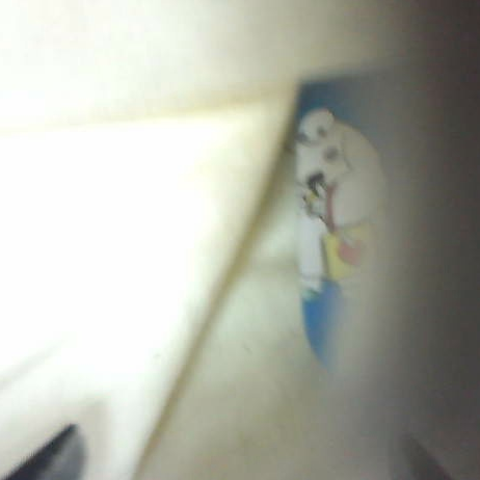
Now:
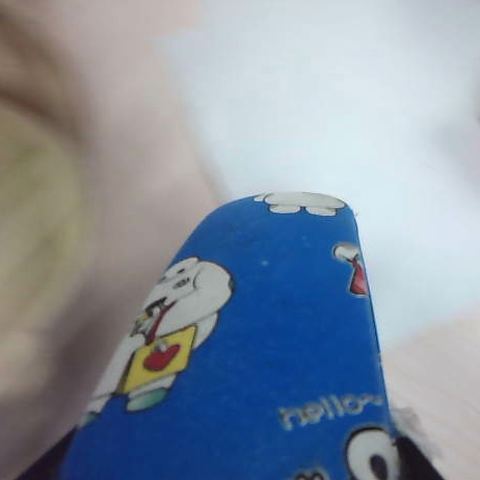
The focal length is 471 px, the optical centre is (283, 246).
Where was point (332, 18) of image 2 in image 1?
out of view
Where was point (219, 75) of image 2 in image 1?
out of view
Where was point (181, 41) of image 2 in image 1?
out of view
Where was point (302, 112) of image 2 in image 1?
out of view
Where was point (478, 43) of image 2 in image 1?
out of view
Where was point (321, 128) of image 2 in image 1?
out of view
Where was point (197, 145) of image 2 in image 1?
out of view
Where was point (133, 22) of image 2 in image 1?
out of view
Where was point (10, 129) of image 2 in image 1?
out of view
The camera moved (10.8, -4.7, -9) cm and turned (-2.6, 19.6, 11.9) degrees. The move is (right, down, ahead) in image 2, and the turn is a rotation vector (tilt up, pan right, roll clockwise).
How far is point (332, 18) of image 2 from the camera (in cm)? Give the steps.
Same point in image 1: out of view, so can't triangulate
Estimated depth ≈ 32.0 cm
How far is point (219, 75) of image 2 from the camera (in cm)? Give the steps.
Same point in image 1: out of view, so can't triangulate
Estimated depth ≈ 30.1 cm
